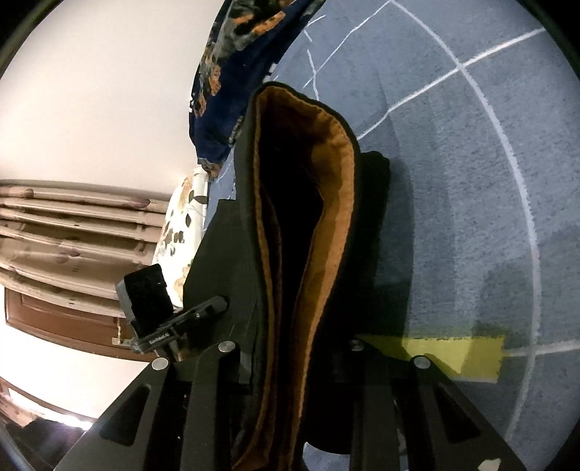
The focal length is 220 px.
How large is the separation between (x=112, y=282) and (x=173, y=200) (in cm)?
57.2

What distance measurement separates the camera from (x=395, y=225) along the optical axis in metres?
0.098

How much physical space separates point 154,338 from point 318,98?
0.992 ft

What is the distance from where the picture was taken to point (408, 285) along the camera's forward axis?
8.7 centimetres

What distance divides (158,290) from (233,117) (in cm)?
37.5

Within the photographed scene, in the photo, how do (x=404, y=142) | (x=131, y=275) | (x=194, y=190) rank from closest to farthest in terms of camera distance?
(x=404, y=142), (x=131, y=275), (x=194, y=190)

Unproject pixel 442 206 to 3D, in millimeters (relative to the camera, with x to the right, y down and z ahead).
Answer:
(63, -17, 76)

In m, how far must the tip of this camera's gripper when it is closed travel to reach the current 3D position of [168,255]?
0.862

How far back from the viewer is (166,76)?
0.434 metres

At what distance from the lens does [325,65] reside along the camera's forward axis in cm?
16.6

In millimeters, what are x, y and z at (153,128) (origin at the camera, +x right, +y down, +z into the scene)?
(-507, -441, 638)

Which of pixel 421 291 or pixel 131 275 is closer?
pixel 421 291

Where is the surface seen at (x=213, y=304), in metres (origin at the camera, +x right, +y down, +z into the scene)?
(-0.084, 0.064, 0.233)

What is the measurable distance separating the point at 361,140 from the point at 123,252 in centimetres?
124.3

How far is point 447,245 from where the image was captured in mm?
73

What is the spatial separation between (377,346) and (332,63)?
0.745 feet

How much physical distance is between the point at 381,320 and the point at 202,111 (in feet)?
1.823

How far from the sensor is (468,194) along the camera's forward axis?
65 millimetres

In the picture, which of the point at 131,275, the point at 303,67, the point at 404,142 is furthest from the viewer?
the point at 131,275

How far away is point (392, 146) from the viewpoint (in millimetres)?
100

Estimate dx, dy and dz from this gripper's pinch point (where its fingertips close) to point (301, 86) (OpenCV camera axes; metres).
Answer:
(0.012, -0.219, 0.078)

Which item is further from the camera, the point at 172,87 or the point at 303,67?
the point at 172,87

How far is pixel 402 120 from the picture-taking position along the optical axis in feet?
0.307

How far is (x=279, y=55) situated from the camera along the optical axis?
11.06 inches

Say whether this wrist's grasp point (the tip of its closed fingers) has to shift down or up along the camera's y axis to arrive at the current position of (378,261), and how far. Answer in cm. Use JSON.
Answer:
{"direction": "up", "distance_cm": 2.9}

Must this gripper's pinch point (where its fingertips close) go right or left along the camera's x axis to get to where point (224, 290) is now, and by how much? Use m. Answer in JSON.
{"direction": "left", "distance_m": 0.075}

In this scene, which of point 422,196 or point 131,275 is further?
point 131,275
